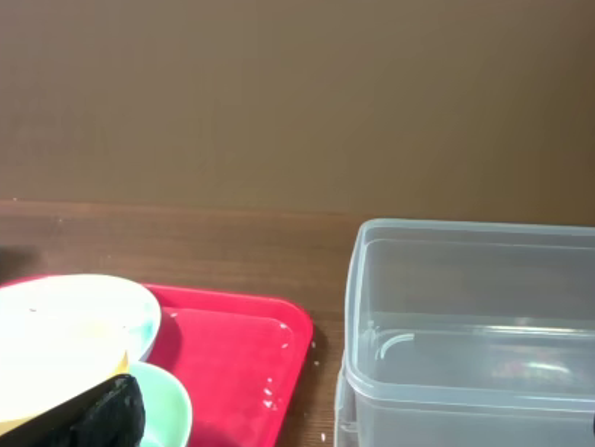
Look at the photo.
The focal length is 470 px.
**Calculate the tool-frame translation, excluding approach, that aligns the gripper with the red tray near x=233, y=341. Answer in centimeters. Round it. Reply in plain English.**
It's 11 centimetres left and 18 centimetres down.

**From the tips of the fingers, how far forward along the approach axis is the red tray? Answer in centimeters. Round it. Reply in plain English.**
24 centimetres forward.

